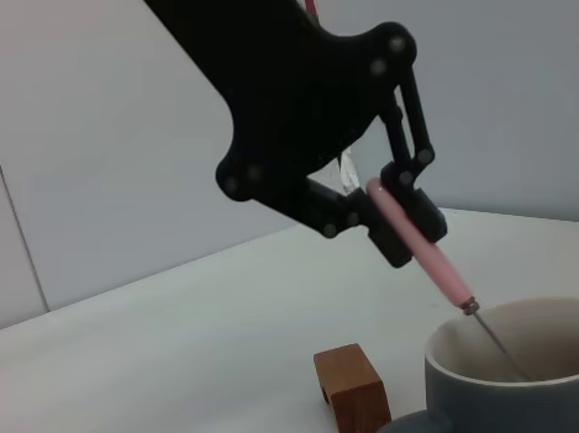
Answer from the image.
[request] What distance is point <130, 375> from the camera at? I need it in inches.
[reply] approximately 23.8 in
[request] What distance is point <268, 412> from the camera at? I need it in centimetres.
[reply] approximately 48.2 cm
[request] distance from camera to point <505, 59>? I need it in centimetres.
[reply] approximately 72.3 cm
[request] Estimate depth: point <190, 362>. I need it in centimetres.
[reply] approximately 60.0 cm
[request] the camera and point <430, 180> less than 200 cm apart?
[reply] yep
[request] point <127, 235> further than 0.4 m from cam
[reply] yep
